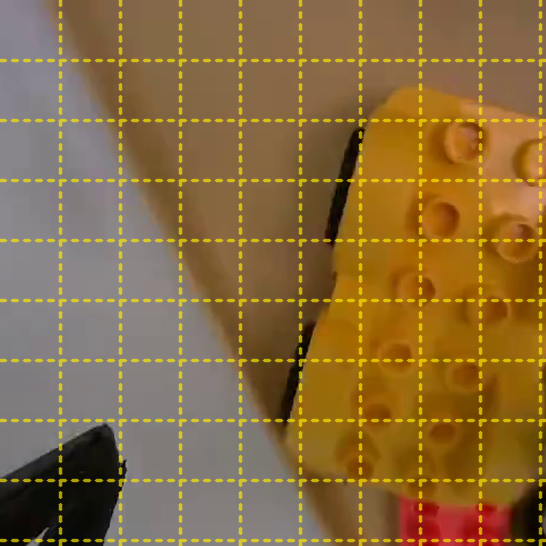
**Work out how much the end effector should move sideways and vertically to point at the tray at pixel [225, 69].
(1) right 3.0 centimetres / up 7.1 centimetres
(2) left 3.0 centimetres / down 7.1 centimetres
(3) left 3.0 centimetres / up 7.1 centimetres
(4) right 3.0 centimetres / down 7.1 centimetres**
(3) left 3.0 centimetres / up 7.1 centimetres

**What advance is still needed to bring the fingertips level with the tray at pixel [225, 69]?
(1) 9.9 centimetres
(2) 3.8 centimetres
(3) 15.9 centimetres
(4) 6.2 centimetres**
(4) 6.2 centimetres

